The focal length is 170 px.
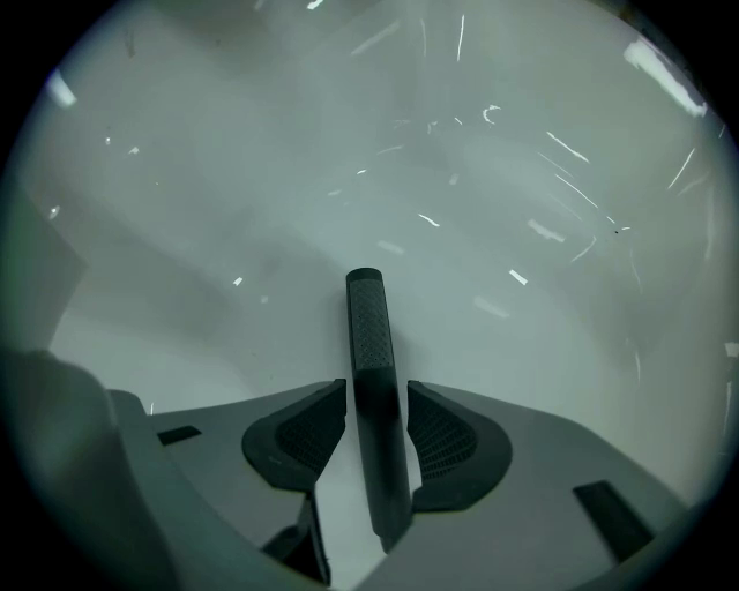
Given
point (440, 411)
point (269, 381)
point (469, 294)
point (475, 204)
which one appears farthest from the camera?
point (475, 204)

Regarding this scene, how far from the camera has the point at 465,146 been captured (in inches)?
8.03

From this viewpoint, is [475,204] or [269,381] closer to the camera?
[269,381]

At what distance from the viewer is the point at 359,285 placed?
0.363 ft

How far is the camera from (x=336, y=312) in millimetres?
135

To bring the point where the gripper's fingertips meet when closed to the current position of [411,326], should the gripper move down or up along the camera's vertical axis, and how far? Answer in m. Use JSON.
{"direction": "up", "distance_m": 0.030}

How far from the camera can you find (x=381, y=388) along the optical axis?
0.097m

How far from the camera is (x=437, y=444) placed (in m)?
0.064

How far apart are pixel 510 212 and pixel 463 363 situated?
189 millimetres

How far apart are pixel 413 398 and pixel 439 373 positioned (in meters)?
0.049

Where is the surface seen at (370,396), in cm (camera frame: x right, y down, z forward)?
(-0.2, 5.9, 9.6)

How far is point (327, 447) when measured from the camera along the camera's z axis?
0.075 meters

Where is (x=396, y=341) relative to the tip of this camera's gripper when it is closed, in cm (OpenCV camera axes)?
(2.5, -1.9, 2.6)

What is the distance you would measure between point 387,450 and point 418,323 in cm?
9.4

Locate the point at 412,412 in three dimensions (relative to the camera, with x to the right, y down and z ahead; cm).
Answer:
(2.2, 6.5, 8.7)

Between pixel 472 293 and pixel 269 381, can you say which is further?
pixel 472 293

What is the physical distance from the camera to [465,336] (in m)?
0.133

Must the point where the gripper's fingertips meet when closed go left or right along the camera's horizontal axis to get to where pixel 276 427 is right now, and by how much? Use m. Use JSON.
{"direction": "left", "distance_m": 0.026}

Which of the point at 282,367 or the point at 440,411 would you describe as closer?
the point at 440,411

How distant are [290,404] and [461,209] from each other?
222 millimetres

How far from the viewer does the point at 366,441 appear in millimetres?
94

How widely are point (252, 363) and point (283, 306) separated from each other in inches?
2.19

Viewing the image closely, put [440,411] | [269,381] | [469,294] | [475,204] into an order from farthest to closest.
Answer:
1. [475,204]
2. [469,294]
3. [269,381]
4. [440,411]

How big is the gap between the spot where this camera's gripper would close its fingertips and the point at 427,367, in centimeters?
5.3

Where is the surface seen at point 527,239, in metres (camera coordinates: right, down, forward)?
(0.178, -0.068, 0.157)

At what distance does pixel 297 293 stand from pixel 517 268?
21.5cm

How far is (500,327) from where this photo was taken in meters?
0.134
